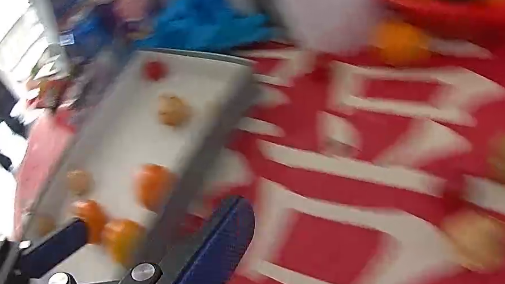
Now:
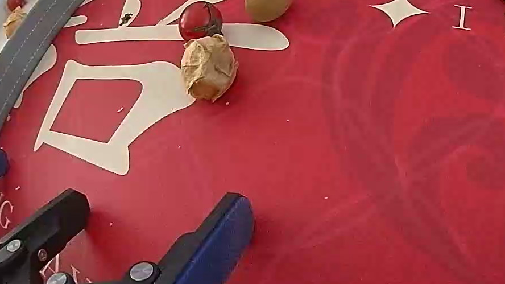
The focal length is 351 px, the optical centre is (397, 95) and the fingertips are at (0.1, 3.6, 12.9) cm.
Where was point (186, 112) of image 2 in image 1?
[457, 276]
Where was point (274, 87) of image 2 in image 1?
out of view
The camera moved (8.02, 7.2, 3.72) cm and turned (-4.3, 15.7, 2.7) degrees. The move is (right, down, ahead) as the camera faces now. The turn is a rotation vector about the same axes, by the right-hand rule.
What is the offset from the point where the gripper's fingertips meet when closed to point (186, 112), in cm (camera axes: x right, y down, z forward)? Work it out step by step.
Match in image 1: (457, 276)
Lens distortion: too large to triangulate
Depth: about 13.7 cm
Right of the camera: about -9.4 cm
Down from the camera: about 0.8 cm
Offset = (right, down, depth) - fingertips = (-9.4, 0.8, 13.7) - (0.1, 3.6, 12.9) = (-9.5, -2.8, 0.8) cm
Between the fingers? no
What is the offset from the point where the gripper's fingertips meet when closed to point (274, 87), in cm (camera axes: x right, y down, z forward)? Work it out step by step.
Match in image 1: out of view, so can't triangulate
Depth: about 14.5 cm
Right of the camera: about -5.3 cm
Down from the camera: about -0.3 cm
Offset = (right, down, depth) - fingertips = (-5.3, -0.3, 14.5) - (0.1, 3.6, 12.9) = (-5.4, -3.9, 1.6) cm
Between the fingers? no
